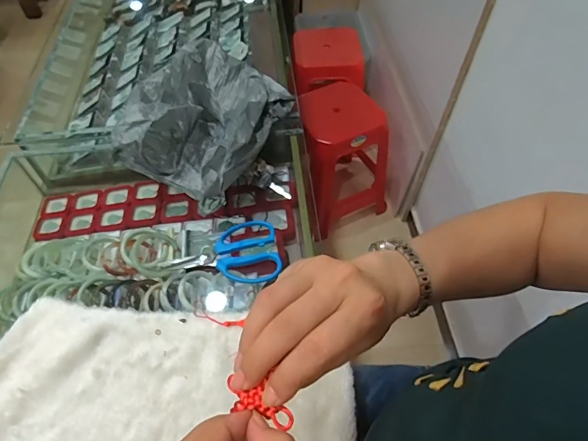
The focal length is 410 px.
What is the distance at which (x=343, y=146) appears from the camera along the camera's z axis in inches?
56.36

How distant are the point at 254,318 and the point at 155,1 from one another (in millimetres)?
1339

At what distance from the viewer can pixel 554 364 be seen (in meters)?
0.237

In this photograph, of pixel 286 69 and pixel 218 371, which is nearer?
pixel 218 371

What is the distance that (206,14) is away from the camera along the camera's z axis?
3.800ft

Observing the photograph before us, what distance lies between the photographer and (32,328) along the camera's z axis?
1.733ft

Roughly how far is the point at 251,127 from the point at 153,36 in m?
0.654

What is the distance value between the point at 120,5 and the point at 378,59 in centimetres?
108.9

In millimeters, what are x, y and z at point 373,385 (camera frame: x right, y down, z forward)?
(125, 263, 661)

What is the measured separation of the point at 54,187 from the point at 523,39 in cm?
110.2

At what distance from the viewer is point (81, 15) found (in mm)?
1213

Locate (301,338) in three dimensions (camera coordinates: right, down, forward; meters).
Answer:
(0.004, 0.064, 0.224)

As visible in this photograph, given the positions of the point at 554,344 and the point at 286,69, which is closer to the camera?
the point at 554,344

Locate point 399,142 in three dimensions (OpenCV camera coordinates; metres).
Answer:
(0.423, -0.318, 1.688)

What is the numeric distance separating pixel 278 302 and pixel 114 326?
39.9 cm

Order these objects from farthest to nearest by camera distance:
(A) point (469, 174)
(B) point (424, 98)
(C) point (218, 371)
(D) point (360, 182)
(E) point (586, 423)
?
(D) point (360, 182), (B) point (424, 98), (A) point (469, 174), (C) point (218, 371), (E) point (586, 423)

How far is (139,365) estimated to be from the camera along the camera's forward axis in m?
0.513

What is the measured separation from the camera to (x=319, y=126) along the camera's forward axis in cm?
141.6

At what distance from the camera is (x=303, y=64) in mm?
1651

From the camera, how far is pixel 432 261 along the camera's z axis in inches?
12.97

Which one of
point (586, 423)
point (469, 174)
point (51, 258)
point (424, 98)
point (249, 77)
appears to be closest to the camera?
point (586, 423)

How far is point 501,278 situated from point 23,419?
21.72 inches

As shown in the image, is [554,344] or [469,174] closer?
[554,344]
